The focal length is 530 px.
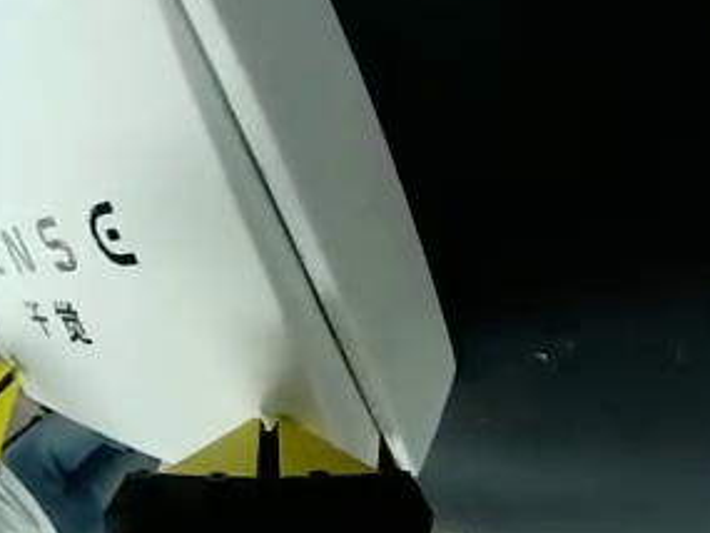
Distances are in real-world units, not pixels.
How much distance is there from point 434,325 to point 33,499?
57.92 inches

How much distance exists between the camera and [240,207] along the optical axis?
0.08 meters

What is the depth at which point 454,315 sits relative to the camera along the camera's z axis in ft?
0.45

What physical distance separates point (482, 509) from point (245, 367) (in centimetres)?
13.9

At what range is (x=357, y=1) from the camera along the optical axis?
0.318 feet

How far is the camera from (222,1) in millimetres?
68

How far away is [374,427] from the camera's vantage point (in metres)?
0.11

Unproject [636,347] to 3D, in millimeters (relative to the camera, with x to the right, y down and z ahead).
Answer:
(72, 21, 118)

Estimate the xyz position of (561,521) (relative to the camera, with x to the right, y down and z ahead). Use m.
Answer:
(0.083, 0.098, 0.174)

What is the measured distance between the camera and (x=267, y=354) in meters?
0.10

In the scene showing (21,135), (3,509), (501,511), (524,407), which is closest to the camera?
(21,135)

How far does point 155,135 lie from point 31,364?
0.14 metres

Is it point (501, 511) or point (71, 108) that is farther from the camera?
point (501, 511)

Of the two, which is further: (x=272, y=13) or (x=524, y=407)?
(x=524, y=407)

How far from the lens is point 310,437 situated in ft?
0.32

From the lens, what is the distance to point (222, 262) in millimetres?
88

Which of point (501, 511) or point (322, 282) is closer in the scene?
point (322, 282)

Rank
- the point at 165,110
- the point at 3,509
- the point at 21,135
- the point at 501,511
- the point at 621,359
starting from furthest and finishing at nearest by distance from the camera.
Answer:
1. the point at 3,509
2. the point at 501,511
3. the point at 621,359
4. the point at 21,135
5. the point at 165,110

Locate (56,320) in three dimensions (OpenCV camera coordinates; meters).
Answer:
(-0.086, 0.017, 0.135)

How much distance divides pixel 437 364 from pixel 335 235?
0.06 m

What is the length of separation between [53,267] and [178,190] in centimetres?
6.0

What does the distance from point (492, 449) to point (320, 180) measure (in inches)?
4.73

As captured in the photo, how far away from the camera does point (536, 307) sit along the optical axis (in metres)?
0.12
